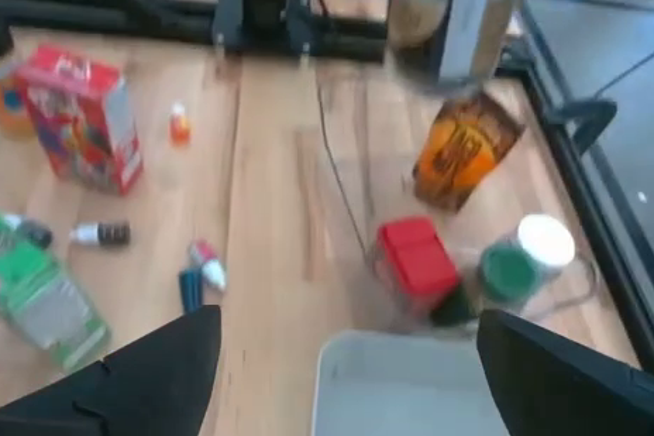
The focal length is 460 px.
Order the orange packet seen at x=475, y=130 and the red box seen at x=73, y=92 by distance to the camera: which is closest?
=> red box
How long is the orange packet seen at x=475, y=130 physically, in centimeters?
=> 12.2
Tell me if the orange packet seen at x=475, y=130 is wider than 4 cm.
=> yes
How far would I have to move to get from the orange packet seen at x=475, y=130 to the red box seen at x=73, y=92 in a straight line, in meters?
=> 0.342
